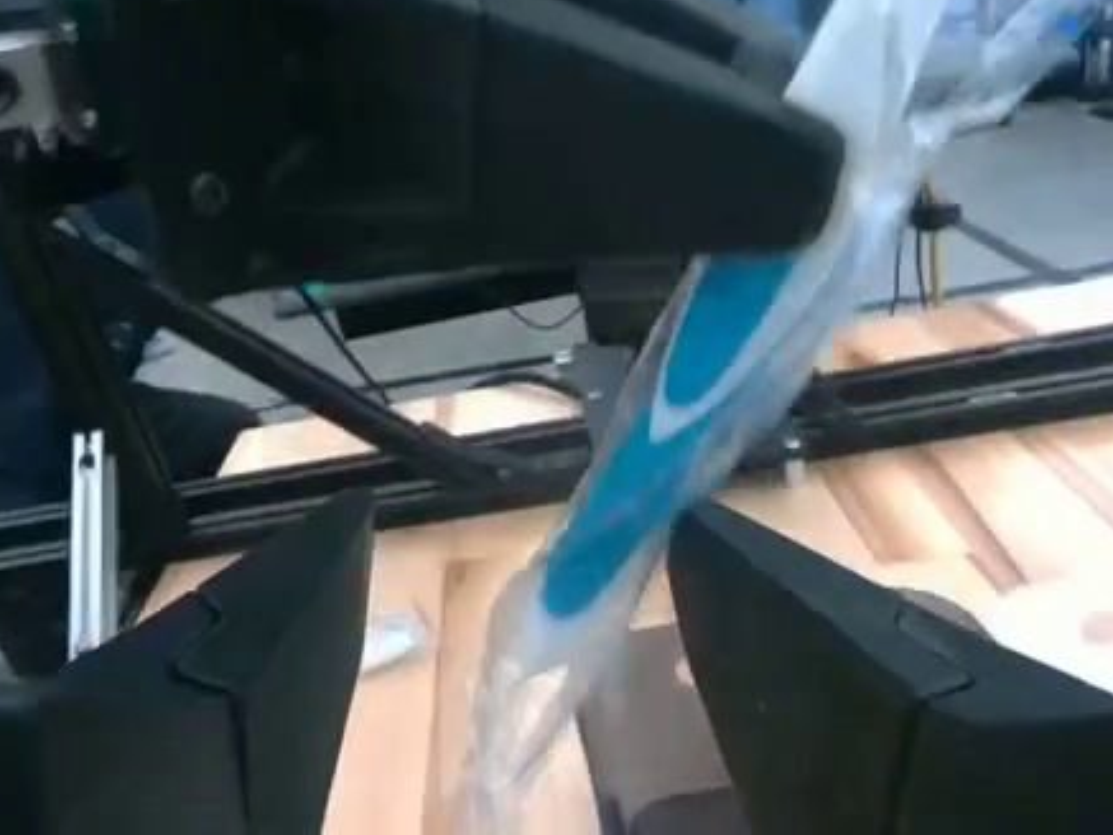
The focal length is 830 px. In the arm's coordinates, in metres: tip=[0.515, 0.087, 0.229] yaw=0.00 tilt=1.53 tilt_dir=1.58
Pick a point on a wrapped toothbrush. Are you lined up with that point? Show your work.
Wrapped toothbrush: pixel (673, 451)
Going straight down, the gripper lands at: (538, 521)
Error right in the picture: about 0.018 m
Error up in the picture: about -0.008 m, after correcting for the viewing angle (in raw pixels, the point is above the landing spot)
Picture right, in the arm's axes = (cos(yaw), sin(yaw)) = (cos(0.00), sin(0.00)) = (1.000, 0.000)
Picture up, in the arm's axes = (-sin(yaw), cos(yaw)) = (0.000, 1.000)
Move = error right * picture right + error up * picture up = 0.018 * (1.000, 0.000) + (-0.008) * (0.000, 1.000) = (0.018, -0.008) m
Goal = tip + move = (0.515, 0.087) + (0.018, -0.008) = (0.533, 0.079) m
Distance to move = sqrt(0.018^2 + (-0.008)^2) = 0.01970 m
Lined up (within 0.02 m)? 0.01970 < 0.02, so yes
